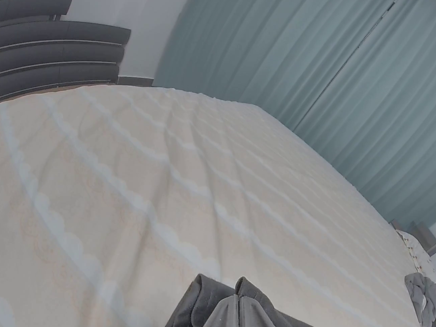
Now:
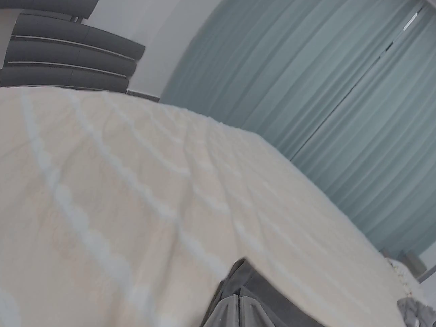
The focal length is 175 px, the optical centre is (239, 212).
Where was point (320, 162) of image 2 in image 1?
[325, 131]
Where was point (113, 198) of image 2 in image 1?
[87, 197]
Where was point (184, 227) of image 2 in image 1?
[157, 218]
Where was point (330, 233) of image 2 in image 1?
[333, 207]
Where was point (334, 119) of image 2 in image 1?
[338, 85]
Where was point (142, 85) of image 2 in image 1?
[133, 69]
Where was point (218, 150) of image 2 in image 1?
[205, 129]
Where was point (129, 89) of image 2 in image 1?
[120, 75]
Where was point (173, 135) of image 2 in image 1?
[154, 120]
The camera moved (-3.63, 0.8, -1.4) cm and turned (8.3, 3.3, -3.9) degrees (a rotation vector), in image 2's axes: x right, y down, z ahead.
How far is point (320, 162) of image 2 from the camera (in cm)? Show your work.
Match in image 1: (325, 131)
Lens distortion: too large to triangulate
Depth ≈ 135.8 cm
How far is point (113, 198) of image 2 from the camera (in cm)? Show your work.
Match in image 1: (87, 197)
Lens distortion: too large to triangulate
Depth ≈ 14.1 cm
